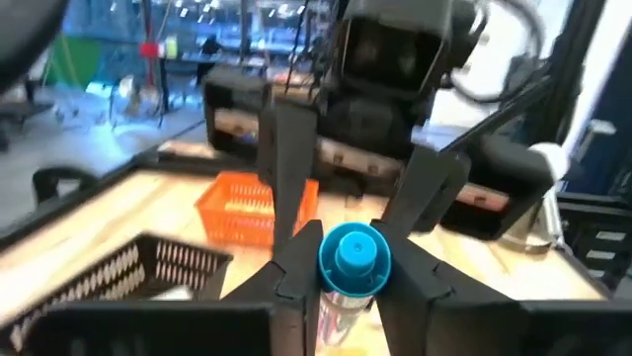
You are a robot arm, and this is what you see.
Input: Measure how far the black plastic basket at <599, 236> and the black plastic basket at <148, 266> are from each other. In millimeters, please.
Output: 739
